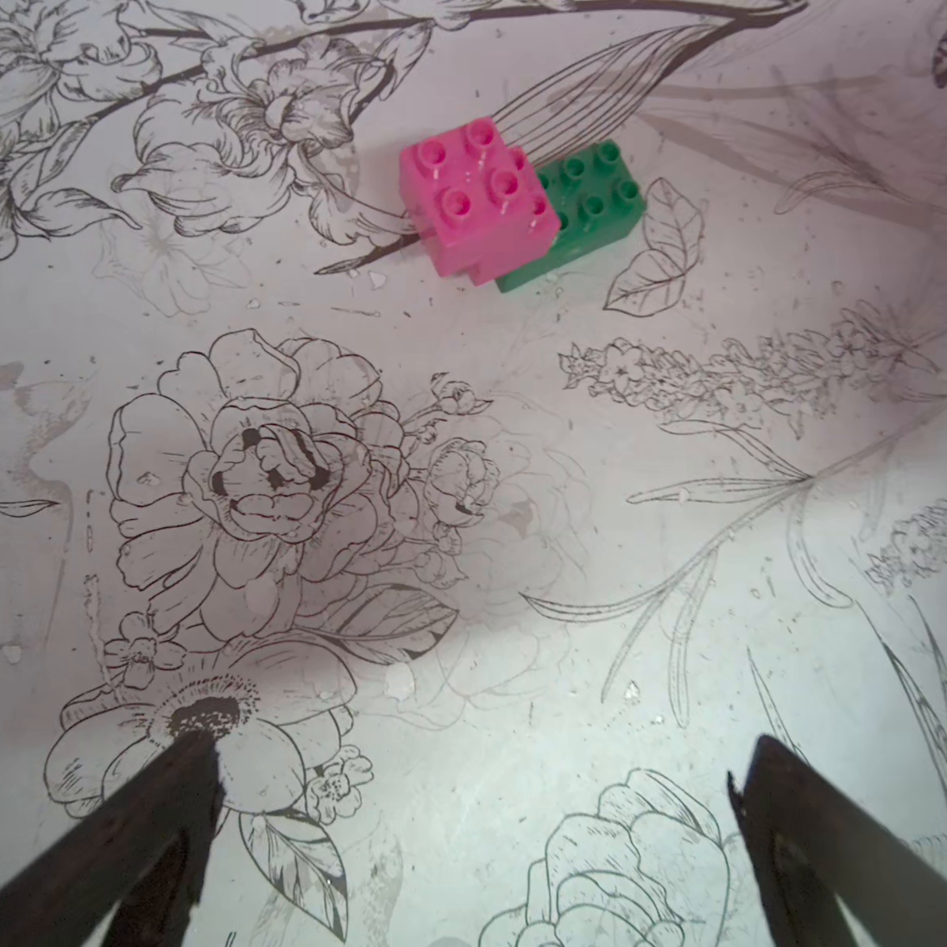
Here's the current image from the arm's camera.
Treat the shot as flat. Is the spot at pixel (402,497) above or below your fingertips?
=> above
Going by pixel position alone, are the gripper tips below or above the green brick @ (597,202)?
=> below
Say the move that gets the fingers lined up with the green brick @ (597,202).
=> 4.4 centimetres right; 8.0 centimetres up
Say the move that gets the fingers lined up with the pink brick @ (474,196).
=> 0.2 centimetres left; 8.3 centimetres up
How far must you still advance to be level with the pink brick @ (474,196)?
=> 11.3 centimetres
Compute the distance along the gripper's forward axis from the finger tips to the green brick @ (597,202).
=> 16.3 centimetres
